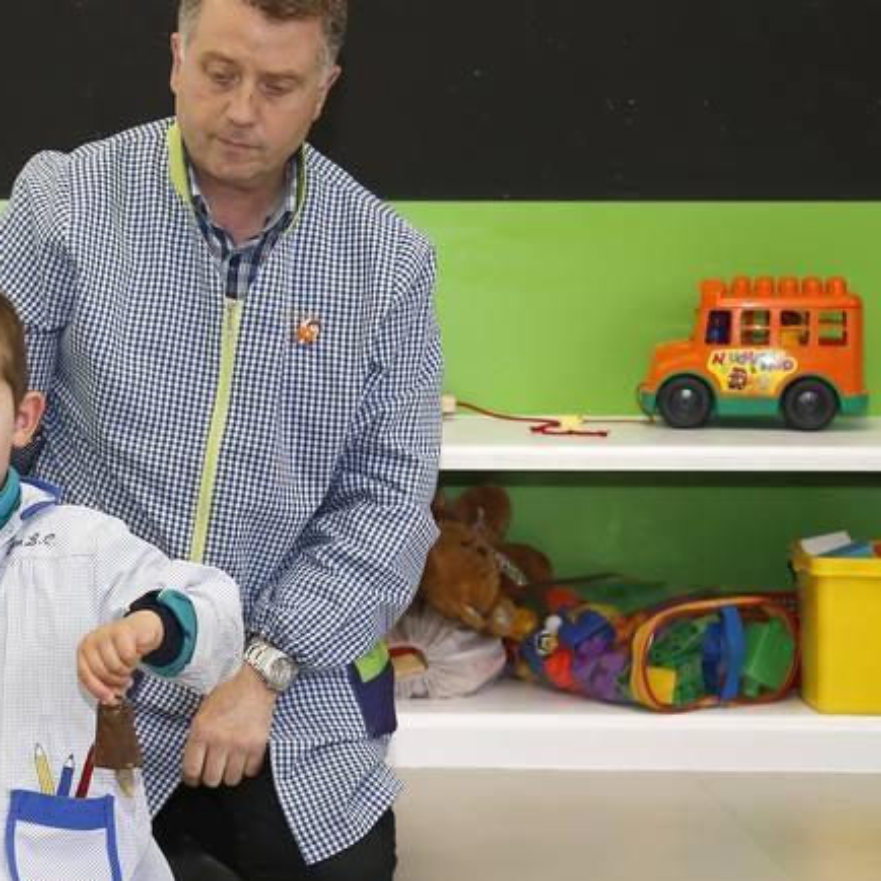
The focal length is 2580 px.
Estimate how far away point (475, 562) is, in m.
4.211
